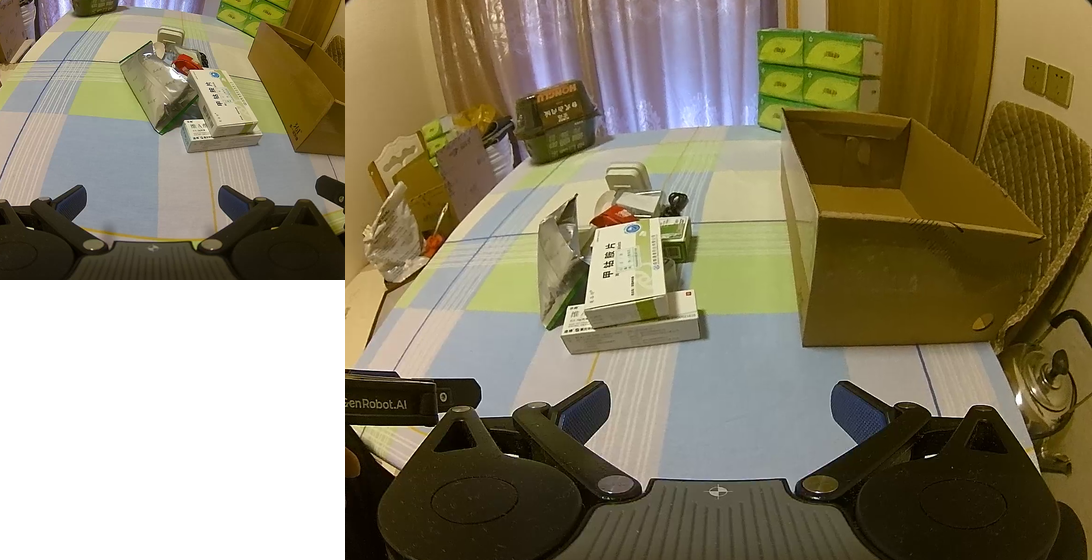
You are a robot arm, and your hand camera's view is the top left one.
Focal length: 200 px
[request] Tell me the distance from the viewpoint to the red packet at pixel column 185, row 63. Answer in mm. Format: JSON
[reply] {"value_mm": 345}
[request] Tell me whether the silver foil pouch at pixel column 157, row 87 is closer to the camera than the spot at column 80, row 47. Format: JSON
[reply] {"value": true}
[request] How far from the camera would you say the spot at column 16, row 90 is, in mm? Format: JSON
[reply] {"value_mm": 304}
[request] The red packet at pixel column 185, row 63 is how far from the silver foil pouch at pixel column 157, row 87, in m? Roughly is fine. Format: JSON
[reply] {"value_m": 0.09}
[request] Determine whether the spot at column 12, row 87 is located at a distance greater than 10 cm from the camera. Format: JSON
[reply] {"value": true}
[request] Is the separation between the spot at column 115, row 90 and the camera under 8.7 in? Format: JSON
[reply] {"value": false}
